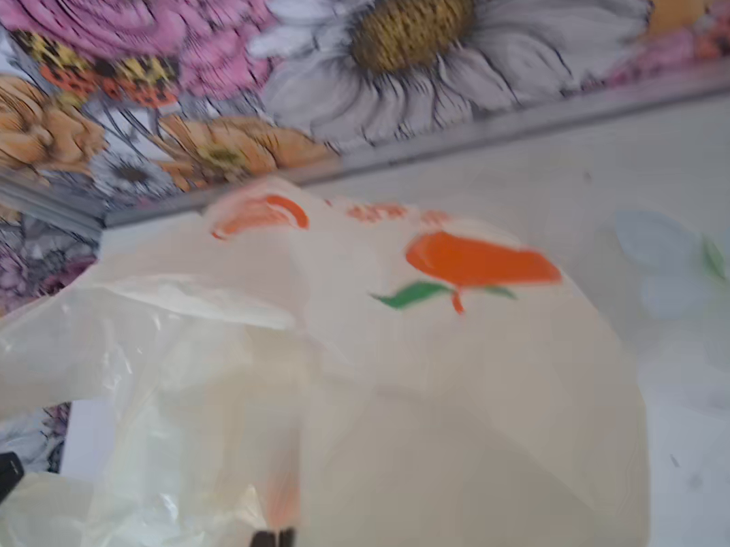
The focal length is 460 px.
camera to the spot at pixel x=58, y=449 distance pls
Depth: 67.6 cm.
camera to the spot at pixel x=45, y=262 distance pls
Depth: 68.7 cm.
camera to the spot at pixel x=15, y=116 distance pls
Depth: 49.4 cm.
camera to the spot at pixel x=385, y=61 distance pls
Depth: 42.0 cm.
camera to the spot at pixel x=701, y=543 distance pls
Depth: 33.9 cm.
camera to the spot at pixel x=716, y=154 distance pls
Depth: 39.7 cm.
